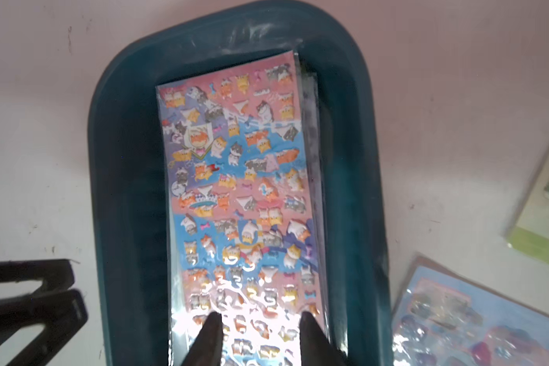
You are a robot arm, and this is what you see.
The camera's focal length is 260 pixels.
How far away does the animal sticker sheet @ (241, 186) sit from the point where this was shot? Round it.
18 centimeters or so.
What movement along the gripper's own three axes takes its tips to the teal storage box @ (115, 170)? Round it.
That's 10 centimeters to the left, 1 centimeter up and 10 centimeters forward.
Gripper pointing at the animal sticker sheet @ (241, 186) with under 3 centimeters of offset from its axis?
yep
